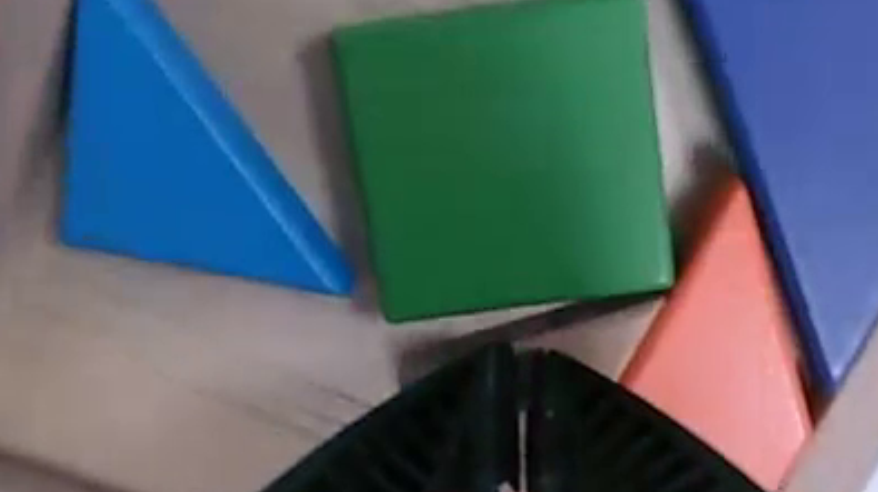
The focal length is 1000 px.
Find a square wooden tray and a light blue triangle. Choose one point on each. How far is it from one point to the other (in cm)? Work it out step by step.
Square wooden tray: pixel (14, 266), depth ≈ 12.5 cm
Light blue triangle: pixel (168, 150), depth ≈ 11.5 cm
Offset in the image plane ≈ 2.7 cm
Depth offset = 12.5 - 11.5 = 1.0 cm
Distance = sqrt(offset in the image plane^2 + depth offset^2) = sqrt(2.7^2 + 1.0^2) = 2.9 cm
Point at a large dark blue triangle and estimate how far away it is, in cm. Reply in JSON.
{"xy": [836, 87], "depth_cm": 11.0}
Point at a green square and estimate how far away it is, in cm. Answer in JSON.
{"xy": [502, 150], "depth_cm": 11.3}
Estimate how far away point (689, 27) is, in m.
0.114
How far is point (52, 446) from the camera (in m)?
0.132
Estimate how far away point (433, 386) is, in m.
0.114
